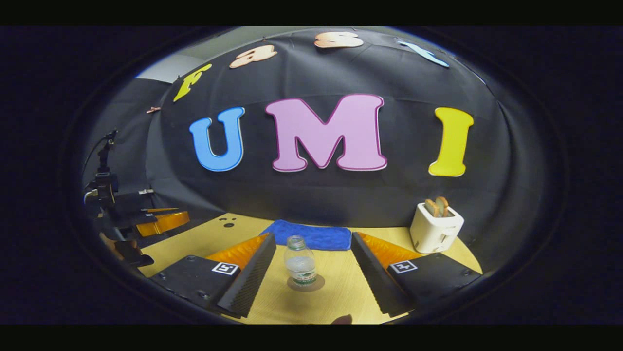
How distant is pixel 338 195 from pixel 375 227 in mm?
242

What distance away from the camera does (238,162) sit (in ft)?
1.723

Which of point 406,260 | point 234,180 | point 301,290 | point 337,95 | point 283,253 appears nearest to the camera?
point 406,260

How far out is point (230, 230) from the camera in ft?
1.926

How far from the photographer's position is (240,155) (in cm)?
50.9

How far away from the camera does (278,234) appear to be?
556mm

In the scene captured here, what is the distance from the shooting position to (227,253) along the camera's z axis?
0.090 metres

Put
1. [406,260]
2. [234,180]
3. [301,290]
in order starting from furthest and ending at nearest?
[234,180]
[301,290]
[406,260]

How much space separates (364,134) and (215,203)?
0.756m

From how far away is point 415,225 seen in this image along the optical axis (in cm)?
44.5

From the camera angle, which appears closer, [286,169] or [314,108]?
[314,108]

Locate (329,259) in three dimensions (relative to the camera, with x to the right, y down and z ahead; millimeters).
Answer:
(58, 264, 419)

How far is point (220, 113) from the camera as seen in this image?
0.448 m

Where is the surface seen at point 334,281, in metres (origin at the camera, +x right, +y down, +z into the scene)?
(0.061, 0.290, 0.316)

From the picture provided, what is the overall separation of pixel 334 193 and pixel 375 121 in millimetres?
314

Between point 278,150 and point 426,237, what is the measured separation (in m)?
0.613

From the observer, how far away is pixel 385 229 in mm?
558

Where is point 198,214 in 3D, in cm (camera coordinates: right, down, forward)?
(-62.2, 17.0, 60.0)

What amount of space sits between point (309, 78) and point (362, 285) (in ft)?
2.359

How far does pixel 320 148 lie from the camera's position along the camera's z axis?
17.77 inches

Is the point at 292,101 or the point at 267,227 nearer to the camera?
the point at 292,101

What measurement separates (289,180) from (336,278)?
1.320 feet

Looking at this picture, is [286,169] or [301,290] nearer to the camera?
[301,290]
